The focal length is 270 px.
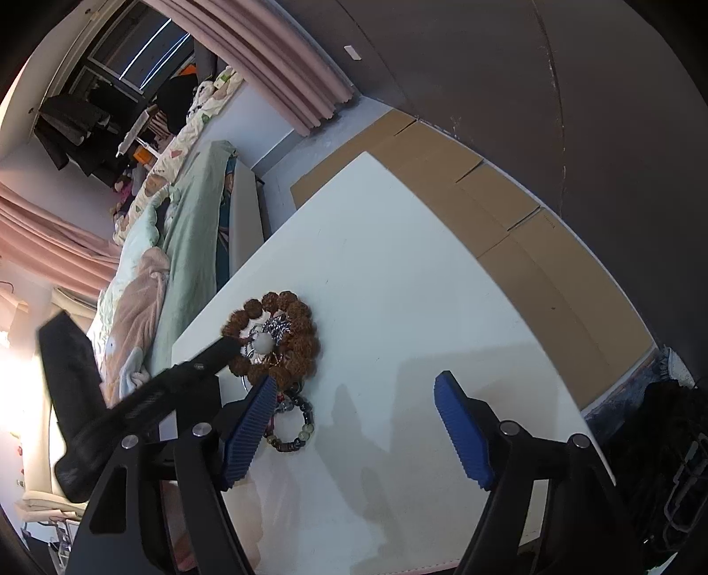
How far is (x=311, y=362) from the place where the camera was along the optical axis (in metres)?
0.214

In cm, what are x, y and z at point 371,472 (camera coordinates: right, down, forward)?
(1.2, 11.1, 15.4)

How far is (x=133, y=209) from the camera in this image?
1389 millimetres

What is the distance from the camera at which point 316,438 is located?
18.8 centimetres

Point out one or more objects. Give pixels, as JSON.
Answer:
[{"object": "brown bracelet", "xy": [301, 336]}]

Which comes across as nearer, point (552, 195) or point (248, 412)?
point (248, 412)

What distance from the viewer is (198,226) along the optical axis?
2.345ft

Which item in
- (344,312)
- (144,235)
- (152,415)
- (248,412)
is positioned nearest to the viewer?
(248,412)

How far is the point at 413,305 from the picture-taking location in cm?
18.2

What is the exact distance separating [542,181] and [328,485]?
73.7 centimetres

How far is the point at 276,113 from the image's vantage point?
4.366 ft

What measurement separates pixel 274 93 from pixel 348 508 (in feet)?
5.401

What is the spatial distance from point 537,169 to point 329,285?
2.022ft

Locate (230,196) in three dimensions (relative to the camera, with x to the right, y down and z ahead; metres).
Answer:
(-0.543, -0.469, 1.047)

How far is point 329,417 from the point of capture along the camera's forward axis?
18.9 cm

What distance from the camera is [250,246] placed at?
0.924 metres

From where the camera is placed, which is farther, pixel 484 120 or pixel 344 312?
pixel 484 120

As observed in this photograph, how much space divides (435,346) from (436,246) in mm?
73
